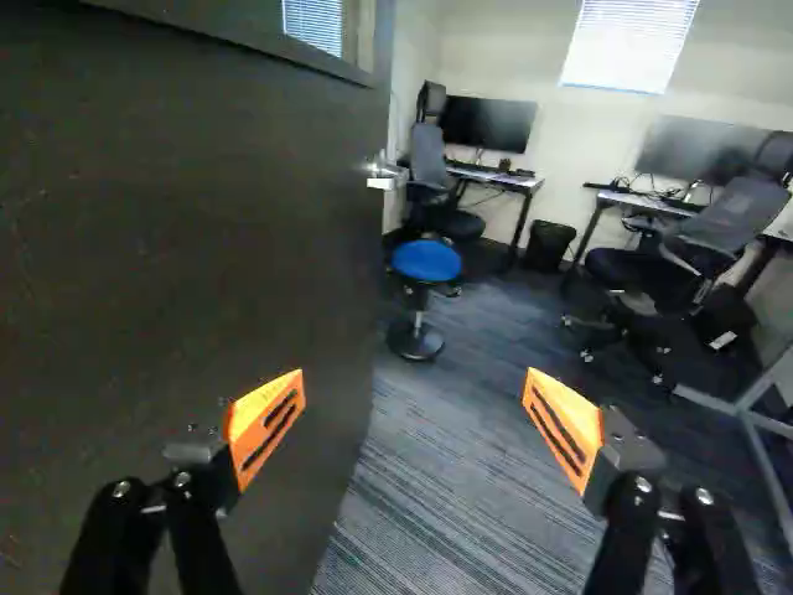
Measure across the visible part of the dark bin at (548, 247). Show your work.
Real size ~ 32.9 cm
Edge pixels: (528, 243), (566, 252)
Size in the image = sqrt((566 - 528)**2 + (252 - 243)**2) = 39 px
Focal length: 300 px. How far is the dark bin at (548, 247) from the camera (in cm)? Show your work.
Depth = focal length * real size / size in the image = 300 * 32.9 / 39 = 253.1 cm
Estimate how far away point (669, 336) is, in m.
2.029
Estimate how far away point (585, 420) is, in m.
0.132
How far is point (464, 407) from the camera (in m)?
1.370
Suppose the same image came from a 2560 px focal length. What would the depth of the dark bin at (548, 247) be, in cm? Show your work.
Depth = focal length * real size / size in the image = 2560 * 32.9 / 39 = 2159.6 cm
